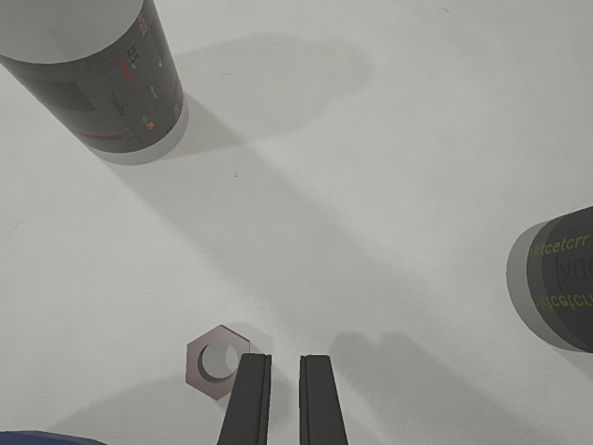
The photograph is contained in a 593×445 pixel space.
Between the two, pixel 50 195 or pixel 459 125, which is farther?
pixel 459 125

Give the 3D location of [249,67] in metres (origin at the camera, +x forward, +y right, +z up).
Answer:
(0.204, -0.026, 0.085)

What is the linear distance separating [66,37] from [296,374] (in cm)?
15.1

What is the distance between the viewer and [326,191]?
191 millimetres

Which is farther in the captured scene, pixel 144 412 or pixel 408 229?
pixel 408 229

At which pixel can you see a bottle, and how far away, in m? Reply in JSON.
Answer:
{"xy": [97, 71], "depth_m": 0.118}

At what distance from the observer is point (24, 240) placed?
17.1cm

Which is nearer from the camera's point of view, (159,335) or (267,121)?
(159,335)

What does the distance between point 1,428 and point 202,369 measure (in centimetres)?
8.3

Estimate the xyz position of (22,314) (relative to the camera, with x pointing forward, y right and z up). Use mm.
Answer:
(163, -121, -40)

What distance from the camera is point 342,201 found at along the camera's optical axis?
0.19 meters

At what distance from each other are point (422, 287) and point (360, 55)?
0.13m

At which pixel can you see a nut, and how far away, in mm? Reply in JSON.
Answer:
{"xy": [197, 366], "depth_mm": 153}

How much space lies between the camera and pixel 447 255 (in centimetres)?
19.0

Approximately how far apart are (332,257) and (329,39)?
125 mm

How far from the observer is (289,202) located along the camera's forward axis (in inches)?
7.40

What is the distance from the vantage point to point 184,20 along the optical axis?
0.679 ft

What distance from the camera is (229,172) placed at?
0.19 metres

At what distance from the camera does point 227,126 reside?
0.638 ft
